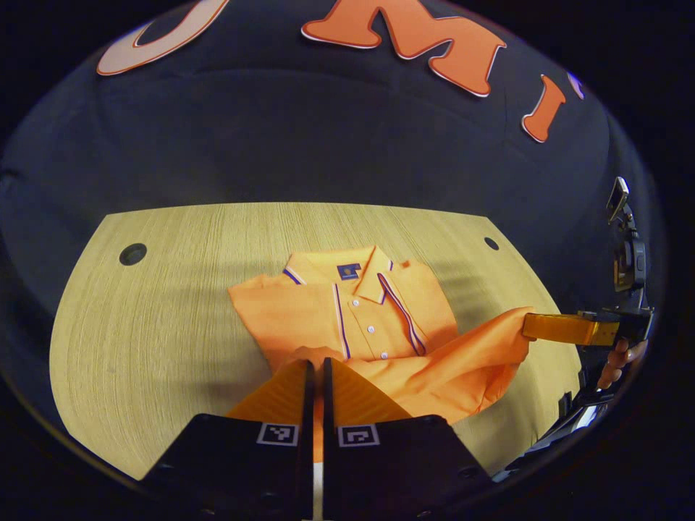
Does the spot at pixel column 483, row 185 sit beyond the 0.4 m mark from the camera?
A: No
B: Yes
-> B
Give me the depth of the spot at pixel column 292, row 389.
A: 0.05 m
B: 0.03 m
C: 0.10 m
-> C
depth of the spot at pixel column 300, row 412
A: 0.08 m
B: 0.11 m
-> A
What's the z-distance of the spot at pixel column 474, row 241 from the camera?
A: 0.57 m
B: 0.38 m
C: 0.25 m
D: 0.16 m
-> A
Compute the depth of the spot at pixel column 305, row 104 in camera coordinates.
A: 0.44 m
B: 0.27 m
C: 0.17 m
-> B
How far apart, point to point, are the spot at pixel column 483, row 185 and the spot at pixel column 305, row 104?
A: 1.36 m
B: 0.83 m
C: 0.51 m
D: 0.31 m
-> C
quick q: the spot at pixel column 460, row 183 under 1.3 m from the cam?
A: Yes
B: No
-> A
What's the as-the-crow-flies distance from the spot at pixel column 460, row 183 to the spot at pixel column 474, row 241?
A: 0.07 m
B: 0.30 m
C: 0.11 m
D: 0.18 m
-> D
